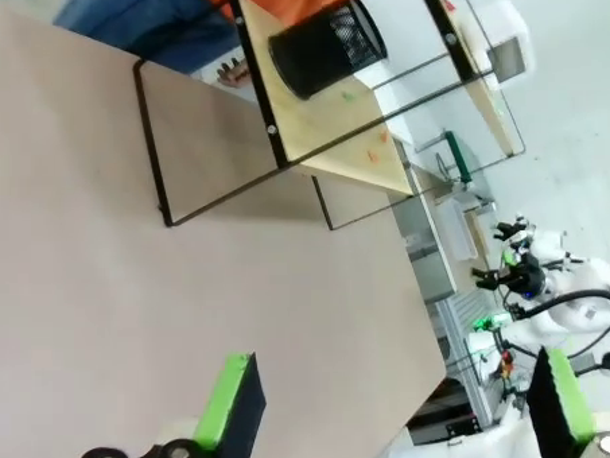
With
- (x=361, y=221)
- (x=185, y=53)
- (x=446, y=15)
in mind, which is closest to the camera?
(x=446, y=15)

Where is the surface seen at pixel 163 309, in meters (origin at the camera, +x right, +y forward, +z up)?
(-0.140, 0.463, -0.078)

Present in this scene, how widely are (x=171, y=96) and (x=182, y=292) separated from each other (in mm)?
260

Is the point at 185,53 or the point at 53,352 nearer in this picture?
the point at 53,352

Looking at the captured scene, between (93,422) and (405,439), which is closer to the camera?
(93,422)

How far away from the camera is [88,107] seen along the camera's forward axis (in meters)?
0.462

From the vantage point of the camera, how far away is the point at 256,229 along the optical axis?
65.9 cm

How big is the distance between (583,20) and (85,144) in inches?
132.88

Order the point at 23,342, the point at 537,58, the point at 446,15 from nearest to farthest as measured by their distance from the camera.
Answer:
1. the point at 23,342
2. the point at 446,15
3. the point at 537,58

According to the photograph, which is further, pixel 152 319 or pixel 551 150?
pixel 551 150

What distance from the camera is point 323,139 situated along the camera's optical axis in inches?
20.68

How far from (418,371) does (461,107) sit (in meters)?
3.110

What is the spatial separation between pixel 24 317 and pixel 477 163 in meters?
2.495

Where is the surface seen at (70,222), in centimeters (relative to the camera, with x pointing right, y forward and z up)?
(-20.9, 40.1, 0.5)

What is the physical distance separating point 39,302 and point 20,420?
9.6cm

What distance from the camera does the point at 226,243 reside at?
1.942ft

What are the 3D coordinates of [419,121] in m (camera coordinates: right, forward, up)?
(0.645, 2.669, 0.608)

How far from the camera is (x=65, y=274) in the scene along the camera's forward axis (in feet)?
1.242

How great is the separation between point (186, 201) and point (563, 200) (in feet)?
11.201

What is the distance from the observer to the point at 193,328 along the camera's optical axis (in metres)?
0.489

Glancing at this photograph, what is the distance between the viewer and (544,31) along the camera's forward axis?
2829 mm

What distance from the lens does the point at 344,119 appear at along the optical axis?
2.012 ft

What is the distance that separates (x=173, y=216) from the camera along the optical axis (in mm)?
525
